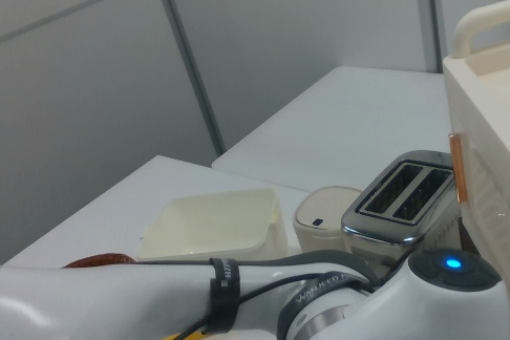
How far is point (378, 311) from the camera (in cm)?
47.2
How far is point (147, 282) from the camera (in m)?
0.490
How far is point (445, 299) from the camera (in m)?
0.456
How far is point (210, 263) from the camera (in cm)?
54.9
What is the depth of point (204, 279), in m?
0.529
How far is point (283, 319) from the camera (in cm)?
53.7
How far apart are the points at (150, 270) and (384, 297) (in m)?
0.186
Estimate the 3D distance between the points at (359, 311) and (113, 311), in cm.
17.7
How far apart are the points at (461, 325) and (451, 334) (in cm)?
0.9
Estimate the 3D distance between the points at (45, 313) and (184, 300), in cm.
13.3
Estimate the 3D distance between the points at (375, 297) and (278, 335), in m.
0.121
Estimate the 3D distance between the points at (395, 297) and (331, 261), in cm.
10.2
